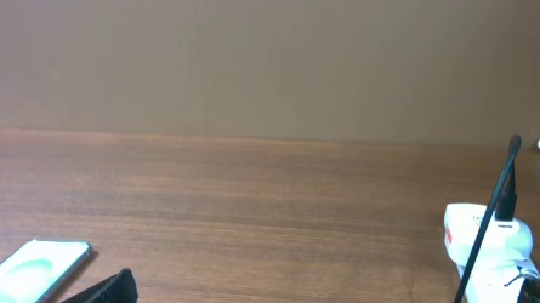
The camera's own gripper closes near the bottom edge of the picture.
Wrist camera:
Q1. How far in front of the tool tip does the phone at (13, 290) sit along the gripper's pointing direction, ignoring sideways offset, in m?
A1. 0.185 meters.

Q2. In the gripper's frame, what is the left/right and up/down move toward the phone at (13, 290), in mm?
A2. Shift 275 millimeters left and 180 millimeters down.

